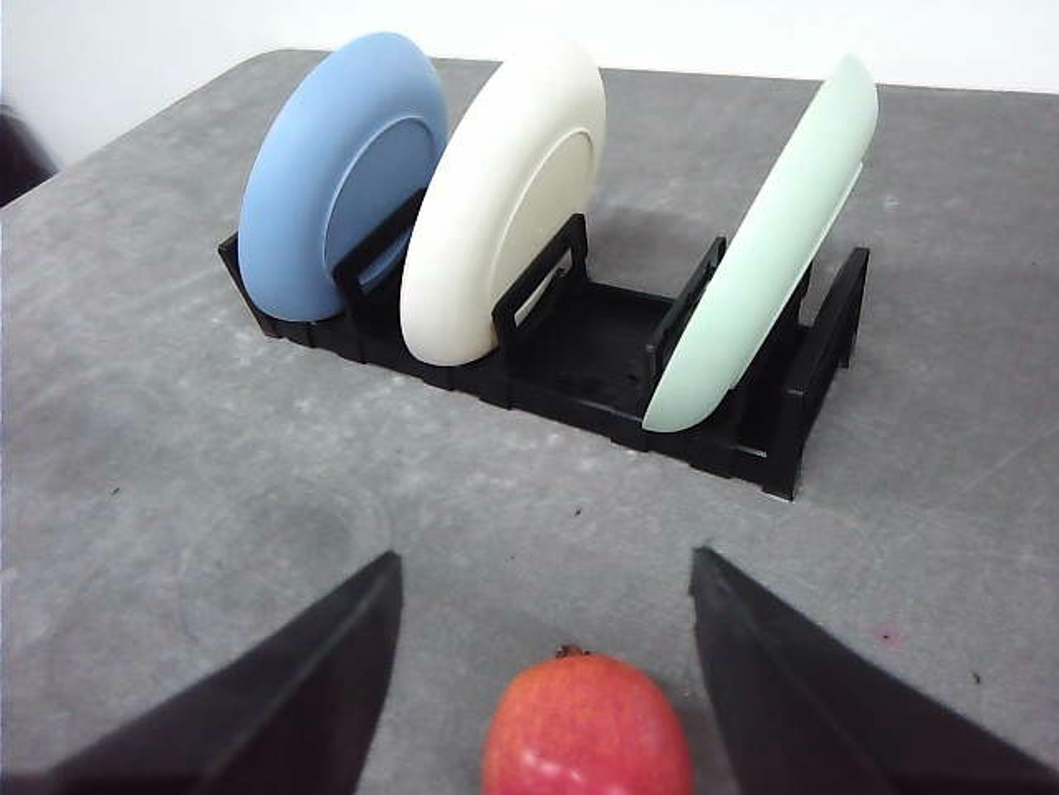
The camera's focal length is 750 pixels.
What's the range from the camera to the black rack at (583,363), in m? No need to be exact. around 0.48 m
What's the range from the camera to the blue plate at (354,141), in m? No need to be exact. around 0.42 m
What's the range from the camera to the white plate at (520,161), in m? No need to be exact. around 0.35 m
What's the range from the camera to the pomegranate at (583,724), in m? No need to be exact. around 0.26 m
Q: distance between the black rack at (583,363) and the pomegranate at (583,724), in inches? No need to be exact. around 10 in
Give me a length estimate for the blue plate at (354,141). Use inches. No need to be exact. around 7 in
